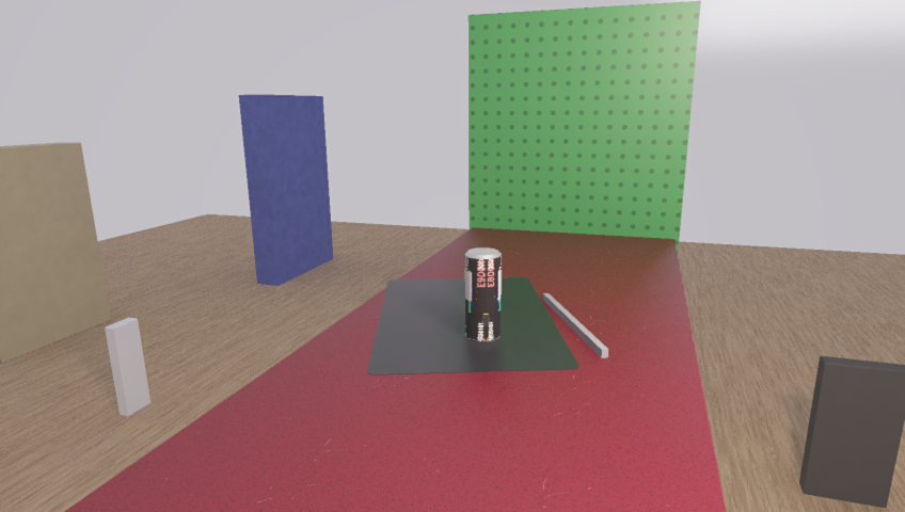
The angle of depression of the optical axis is 15°.
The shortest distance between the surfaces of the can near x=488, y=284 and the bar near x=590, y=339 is 0.119 meters.
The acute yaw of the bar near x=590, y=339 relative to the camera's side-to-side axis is 80°.
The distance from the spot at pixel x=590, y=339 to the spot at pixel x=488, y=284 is 0.169 meters.
